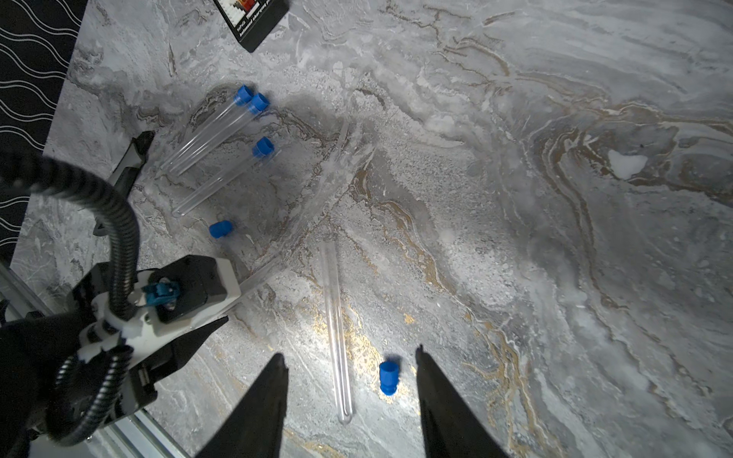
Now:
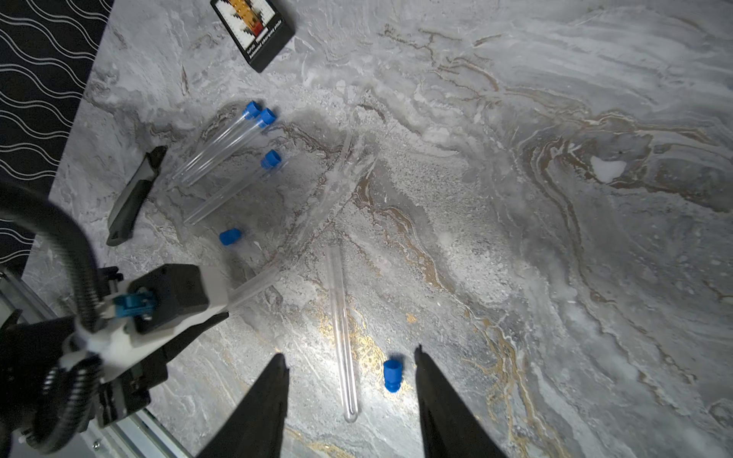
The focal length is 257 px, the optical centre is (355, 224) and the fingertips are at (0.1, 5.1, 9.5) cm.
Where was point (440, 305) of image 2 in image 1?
[440, 306]
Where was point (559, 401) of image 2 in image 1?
[562, 410]
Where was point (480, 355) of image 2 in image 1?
[481, 359]
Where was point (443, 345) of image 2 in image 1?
[442, 347]
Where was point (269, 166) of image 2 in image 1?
[261, 155]
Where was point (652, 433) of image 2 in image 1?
[660, 446]
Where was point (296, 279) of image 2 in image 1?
[290, 275]
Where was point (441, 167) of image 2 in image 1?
[444, 159]
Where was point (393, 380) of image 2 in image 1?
[389, 383]
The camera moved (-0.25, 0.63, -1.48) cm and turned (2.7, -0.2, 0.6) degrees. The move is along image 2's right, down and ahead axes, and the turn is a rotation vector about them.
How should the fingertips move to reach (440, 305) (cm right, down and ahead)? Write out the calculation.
In image 1: (440, 306)
Lens distortion: small
Without the rotation = (440, 306) rotated by (-2.7, 0.2, -0.6) degrees = (443, 319)
Shift in y = 319 - 305 = 14 px
Pixels from centre = 319 - 224 = 95 px
Depth = (focal length × move down - pixels from centre × move ahead) / shift = (257 × 0.63 - 95 × (-1.48)) / 14 = (161.91 - (-140.6)) / 14 = 302.51 / 14 = 21.6 cm
Right of the camera ≈ 7.2 cm
Down from the camera ≈ 6.4 cm
From the fingertips = (right, down, depth) - fingertips = (7.2, 6.4, 21.6) - (0.1, 5.1, 9.5) = (7.1, 1.3, 12.1) cm
Between the fingers? no
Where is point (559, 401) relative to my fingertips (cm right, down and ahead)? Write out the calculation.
In image 1: (562, 410)
Lens distortion: small
Without the rotation = (562, 410) rotated by (-2.7, 0.2, -0.6) degrees = (573, 427)
Shift in y = 427 - 401 = 26 px
Pixels from centre = 427 - 224 = 203 px
Depth = (focal length × move down - pixels from centre × move ahead) / shift = (257 × 0.63 - 203 × (-1.48)) / 26 = (161.91 - (-300.44)) / 26 = 462.35 / 26 = 17.8 cm
Right of the camera ≈ 14.2 cm
Down from the camera ≈ 11.5 cm
From the fingertips = (right, down, depth) - fingertips = (14.2, 11.5, 17.8) - (0.1, 5.1, 9.5) = (14.1, 6.4, 8.3) cm
Between the fingers? no
